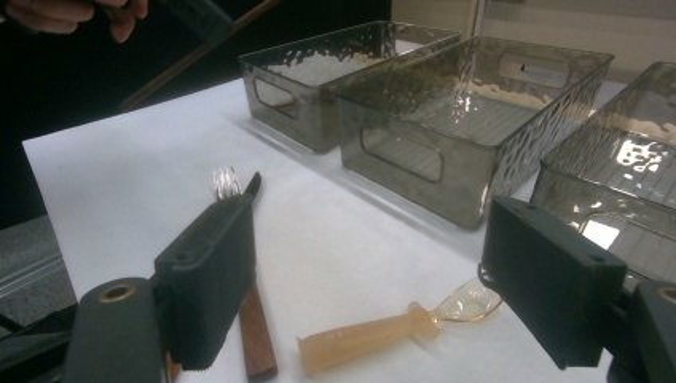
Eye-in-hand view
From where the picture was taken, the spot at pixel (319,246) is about 26.8 centimetres away.
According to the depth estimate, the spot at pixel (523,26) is 138.2 centimetres from the camera.
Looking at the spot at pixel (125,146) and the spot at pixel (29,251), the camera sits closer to the spot at pixel (125,146).
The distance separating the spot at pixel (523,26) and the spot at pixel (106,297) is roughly 168.4 centimetres.
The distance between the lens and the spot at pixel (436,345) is 19.9 centimetres.
